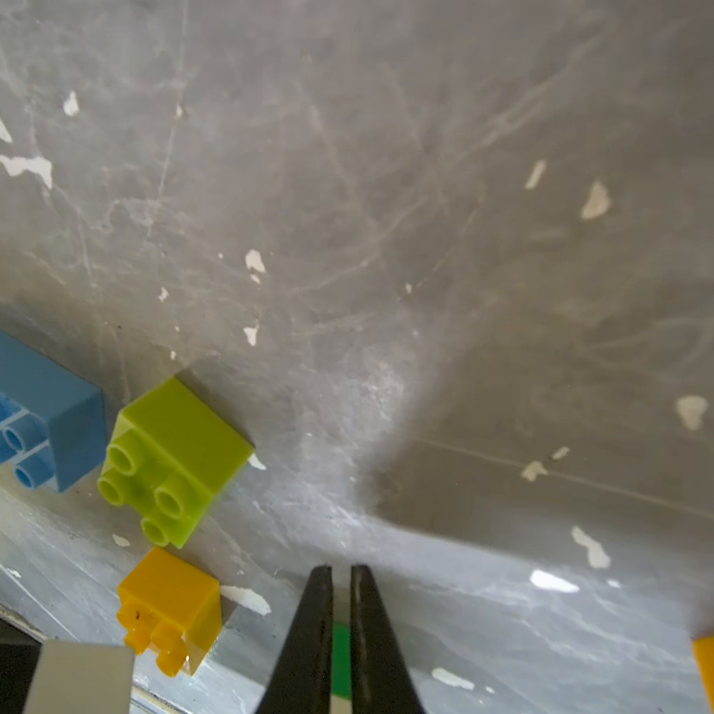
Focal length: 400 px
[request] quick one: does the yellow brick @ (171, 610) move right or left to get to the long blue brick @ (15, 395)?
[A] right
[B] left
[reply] B
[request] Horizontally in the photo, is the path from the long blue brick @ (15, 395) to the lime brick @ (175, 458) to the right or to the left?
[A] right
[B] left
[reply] A
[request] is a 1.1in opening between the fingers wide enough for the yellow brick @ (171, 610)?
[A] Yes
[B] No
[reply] B
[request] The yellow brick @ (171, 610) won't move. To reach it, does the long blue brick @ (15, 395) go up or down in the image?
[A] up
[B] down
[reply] B
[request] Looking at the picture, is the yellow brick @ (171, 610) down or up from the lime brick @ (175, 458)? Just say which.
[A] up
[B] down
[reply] B
